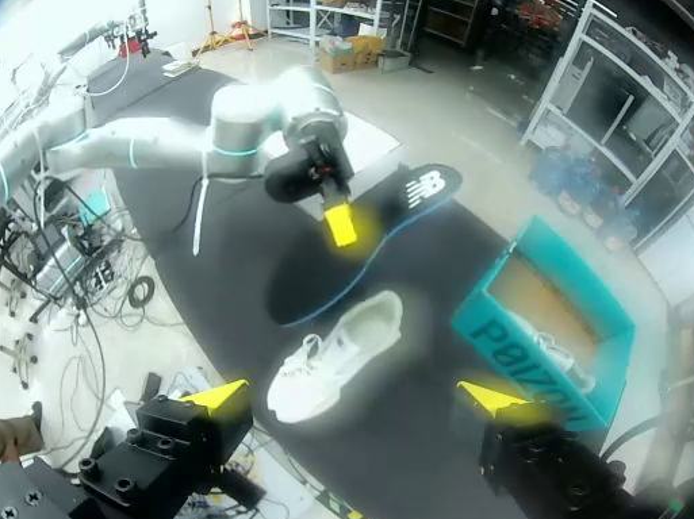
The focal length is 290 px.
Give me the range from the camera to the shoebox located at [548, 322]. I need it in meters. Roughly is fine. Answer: 0.58 meters.
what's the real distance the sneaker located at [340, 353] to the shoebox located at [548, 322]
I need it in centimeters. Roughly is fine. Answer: 53 centimeters.
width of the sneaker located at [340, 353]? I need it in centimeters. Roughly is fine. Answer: 10 centimeters.
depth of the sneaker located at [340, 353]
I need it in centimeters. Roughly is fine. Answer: 39 centimeters.
